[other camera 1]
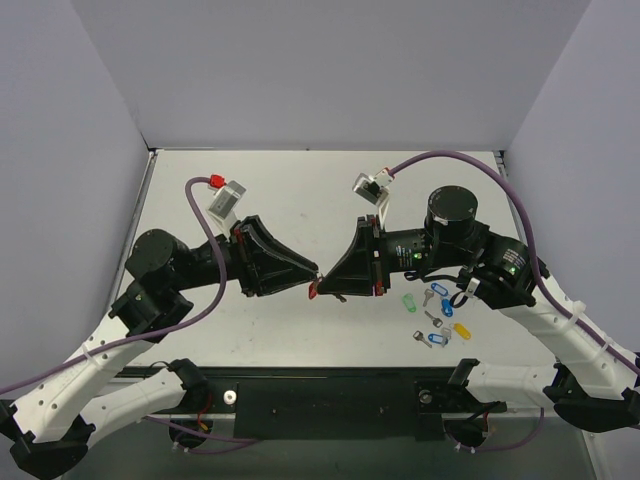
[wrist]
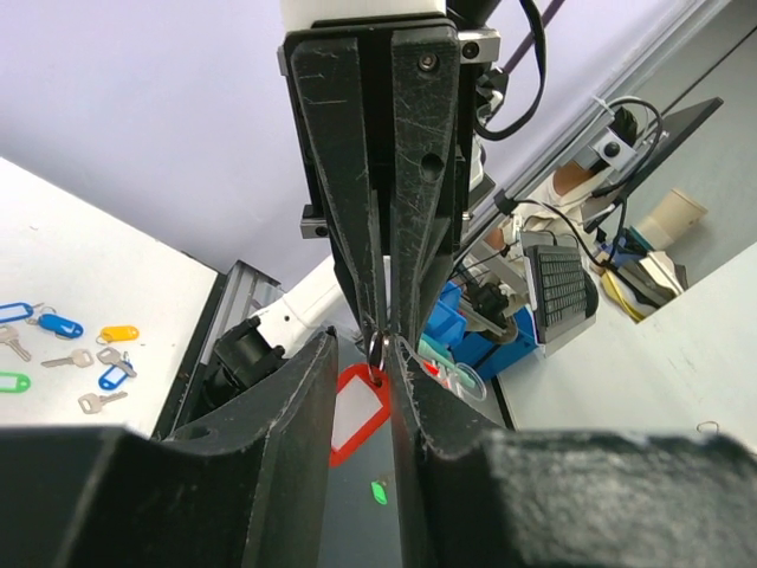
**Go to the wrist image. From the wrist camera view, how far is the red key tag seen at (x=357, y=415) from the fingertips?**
2.9cm

